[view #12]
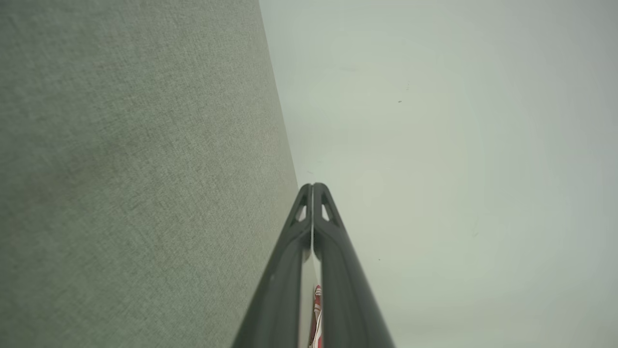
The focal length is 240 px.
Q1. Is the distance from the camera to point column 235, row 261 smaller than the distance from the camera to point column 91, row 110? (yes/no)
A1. No.

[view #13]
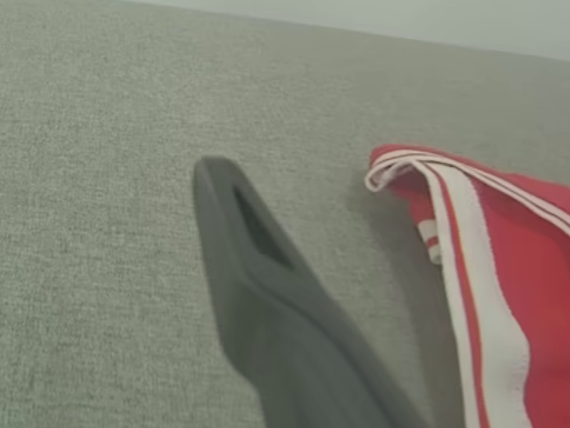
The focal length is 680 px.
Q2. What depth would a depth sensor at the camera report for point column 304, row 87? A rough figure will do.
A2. 38 cm.

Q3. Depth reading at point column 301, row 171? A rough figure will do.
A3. 31 cm.

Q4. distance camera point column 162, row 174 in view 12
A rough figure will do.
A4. 17 cm.

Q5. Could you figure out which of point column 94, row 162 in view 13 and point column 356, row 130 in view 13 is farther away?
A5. Point column 356, row 130 in view 13.

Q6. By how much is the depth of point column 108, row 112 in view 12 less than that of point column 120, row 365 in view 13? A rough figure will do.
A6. 8 cm.

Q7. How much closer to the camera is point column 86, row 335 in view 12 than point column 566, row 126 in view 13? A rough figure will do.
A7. 32 cm.

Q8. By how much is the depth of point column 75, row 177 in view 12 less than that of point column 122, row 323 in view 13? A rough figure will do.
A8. 10 cm.

